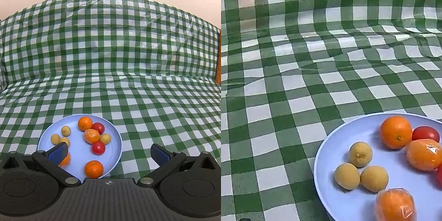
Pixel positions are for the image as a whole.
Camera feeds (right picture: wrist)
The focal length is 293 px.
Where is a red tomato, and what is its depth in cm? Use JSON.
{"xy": [427, 134], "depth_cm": 34.3}
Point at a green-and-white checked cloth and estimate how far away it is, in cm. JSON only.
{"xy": [242, 86], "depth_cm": 43.1}
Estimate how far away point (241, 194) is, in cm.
29.2
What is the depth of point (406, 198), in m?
0.26
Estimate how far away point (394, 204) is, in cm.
25.4
